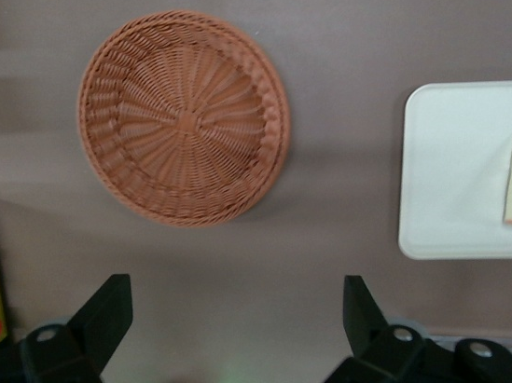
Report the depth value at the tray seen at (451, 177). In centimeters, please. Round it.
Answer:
It's 54 cm away.
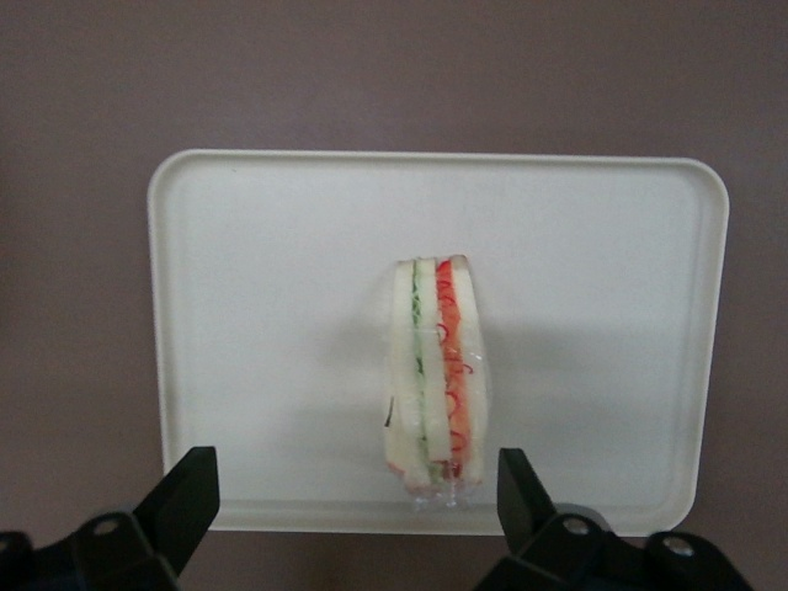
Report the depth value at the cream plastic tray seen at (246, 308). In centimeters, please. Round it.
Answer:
It's 33 cm away.
